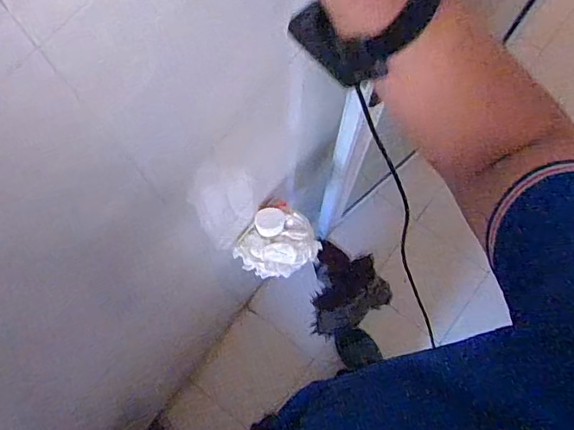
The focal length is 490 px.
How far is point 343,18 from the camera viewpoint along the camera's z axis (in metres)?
0.324

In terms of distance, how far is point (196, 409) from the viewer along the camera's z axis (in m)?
1.590

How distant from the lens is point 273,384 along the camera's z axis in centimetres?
171.1

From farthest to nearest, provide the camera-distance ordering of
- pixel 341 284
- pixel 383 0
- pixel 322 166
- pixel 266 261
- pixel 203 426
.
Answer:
pixel 341 284 → pixel 203 426 → pixel 322 166 → pixel 266 261 → pixel 383 0

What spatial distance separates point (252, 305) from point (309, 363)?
289 mm

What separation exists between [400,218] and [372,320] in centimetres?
37.5

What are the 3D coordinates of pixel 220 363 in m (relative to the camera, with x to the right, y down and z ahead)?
(-0.222, 0.498, 1.663)

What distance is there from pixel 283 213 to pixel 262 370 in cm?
89.6

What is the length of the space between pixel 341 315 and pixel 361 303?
0.271ft

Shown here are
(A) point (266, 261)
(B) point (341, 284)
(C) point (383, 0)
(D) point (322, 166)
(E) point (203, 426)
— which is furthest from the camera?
(B) point (341, 284)

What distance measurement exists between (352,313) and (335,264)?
0.183 m

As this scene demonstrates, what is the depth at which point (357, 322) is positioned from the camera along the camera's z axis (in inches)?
68.84

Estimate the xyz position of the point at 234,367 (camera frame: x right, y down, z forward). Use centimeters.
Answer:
(-17.8, 51.9, 168.4)

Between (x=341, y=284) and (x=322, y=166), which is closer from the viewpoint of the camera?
(x=322, y=166)

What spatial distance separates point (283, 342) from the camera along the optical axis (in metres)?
1.737

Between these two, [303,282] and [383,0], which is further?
[303,282]

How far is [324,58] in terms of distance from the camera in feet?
1.279

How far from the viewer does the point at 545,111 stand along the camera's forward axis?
37.8 cm

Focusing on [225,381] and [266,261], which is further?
[225,381]

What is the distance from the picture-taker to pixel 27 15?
0.829ft

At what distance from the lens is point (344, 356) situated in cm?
174.4

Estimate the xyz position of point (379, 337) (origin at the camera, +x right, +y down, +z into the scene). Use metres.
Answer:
(0.323, 0.429, 1.735)

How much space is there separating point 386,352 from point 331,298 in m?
0.269
